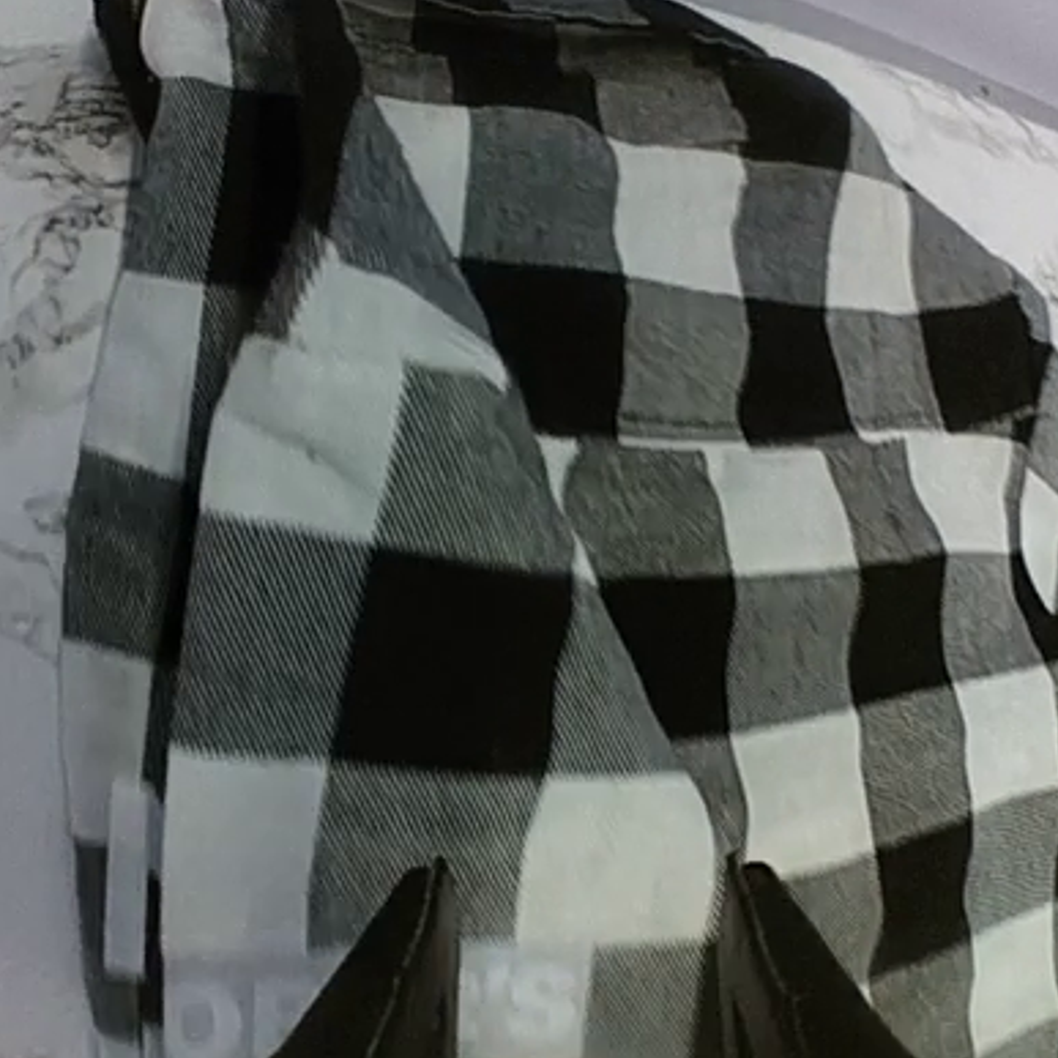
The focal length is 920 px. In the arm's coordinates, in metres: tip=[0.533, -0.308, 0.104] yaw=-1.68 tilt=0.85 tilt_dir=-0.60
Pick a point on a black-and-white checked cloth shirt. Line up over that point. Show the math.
Black-and-white checked cloth shirt: at (597, 504)
Spot straight below the gripper: (378, 816)
Offset right in the image ≈ 0.048 m
Offset up in the image ≈ 0.068 m
Image right, in the arm's axes = (cos(yaw), sin(yaw)) = (cos(-1.68), sin(-1.68)) = (-0.109, -0.994)
Image up, in the arm's axes = (-sin(yaw), cos(yaw)) = (0.994, -0.109)
Move = offset right × image right + offset up × image up = 0.048 × (-0.109, -0.994) + 0.068 × (0.994, -0.109) = (0.062, -0.055) m
Goal = tip + move = (0.533, -0.308) + (0.062, -0.055) = (0.595, -0.363) m
Length of the move = √(0.062² + (-0.055)²) = 0.083 m
Already lined up (within 0.02 m)? 0.083 ≥ 0.02, so no
